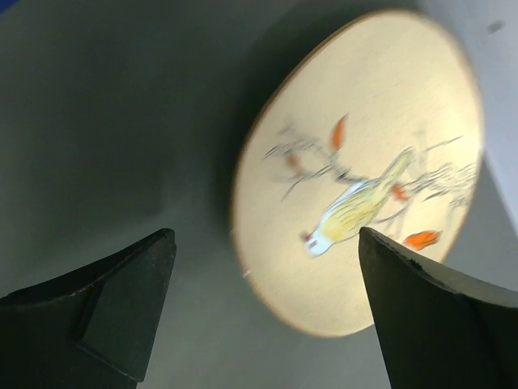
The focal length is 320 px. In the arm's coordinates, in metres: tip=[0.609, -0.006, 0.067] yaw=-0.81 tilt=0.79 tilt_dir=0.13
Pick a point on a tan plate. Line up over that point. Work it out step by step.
Tan plate: at (365, 161)
Spot straight below the gripper: (249, 225)
Error right in the image ≈ 0.089 m
Error up in the image ≈ 0.024 m
Image right, in the arm's axes = (cos(yaw), sin(yaw)) = (cos(-0.81), sin(-0.81)) = (0.689, -0.724)
Image up, in the arm's axes = (-sin(yaw), cos(yaw)) = (0.724, 0.689)
Move = error right * image right + error up * image up = 0.089 * (0.689, -0.724) + 0.024 * (0.724, 0.689) = (0.079, -0.048) m
Target = tip + move = (0.609, -0.006) + (0.079, -0.048) = (0.688, -0.054) m
Distance to move = sqrt(0.079^2 + (-0.048)^2) = 0.092 m
Lined up before the move (within 0.02 m)? 0.092 >= 0.02, so no
